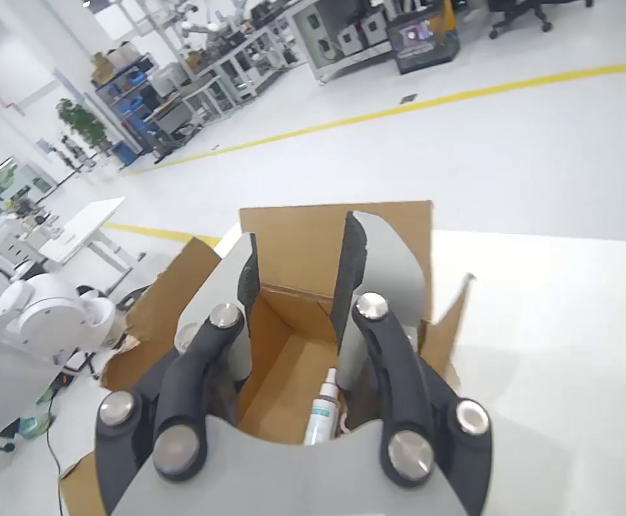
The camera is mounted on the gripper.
Depth to point (582, 134), please. (Unit: centimetres) Digits only. Answer: 135.0
The box at pixel (286, 362) is how far from point (105, 13)? (Unit: centimetres) Digits only. Answer: 760.9
How much distance separates the camera from the box at pixel (286, 362)? (Unit: centimetres) Digits only. Answer: 56.7
Point (144, 159) — depth? (Unit: centimetres) Digits only. Answer: 557.6
